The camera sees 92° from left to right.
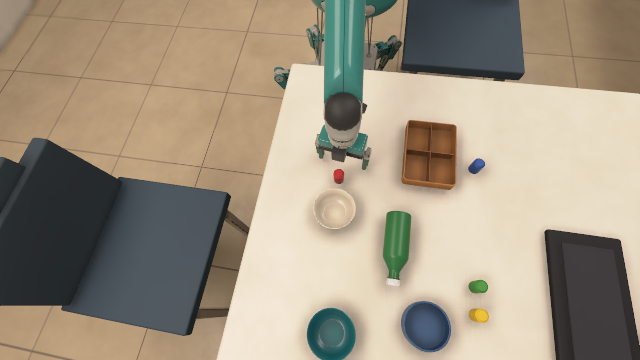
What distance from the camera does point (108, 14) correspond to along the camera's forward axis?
2.230m

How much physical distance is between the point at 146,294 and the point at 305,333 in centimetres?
61.6

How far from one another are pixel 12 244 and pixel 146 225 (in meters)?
0.345

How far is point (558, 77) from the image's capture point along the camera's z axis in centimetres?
178.1

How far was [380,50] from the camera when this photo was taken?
1.619m

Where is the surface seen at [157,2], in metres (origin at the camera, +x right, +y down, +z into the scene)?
(-1.169, -1.277, 2.242)

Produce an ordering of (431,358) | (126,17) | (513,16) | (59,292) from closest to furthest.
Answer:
1. (431,358)
2. (59,292)
3. (513,16)
4. (126,17)

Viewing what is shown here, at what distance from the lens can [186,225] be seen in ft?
3.591

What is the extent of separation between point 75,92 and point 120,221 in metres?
1.394

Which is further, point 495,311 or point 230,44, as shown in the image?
point 230,44

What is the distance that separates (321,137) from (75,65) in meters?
2.202

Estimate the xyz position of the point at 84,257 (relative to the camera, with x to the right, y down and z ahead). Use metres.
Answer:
(-0.790, 0.260, 1.045)

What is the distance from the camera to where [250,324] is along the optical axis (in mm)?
721

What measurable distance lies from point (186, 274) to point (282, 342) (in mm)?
488

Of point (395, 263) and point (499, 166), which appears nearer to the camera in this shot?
point (395, 263)

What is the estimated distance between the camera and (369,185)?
829mm

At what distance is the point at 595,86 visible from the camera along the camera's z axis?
1.743 metres

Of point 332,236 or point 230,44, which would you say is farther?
point 230,44

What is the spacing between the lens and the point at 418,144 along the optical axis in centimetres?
86.1

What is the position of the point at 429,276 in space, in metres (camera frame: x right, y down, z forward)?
(0.258, 0.227, 0.734)

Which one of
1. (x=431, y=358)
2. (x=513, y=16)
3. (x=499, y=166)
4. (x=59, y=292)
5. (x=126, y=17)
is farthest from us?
(x=126, y=17)

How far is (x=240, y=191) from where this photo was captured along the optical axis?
1.650m

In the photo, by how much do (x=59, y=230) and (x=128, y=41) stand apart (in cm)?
168.3
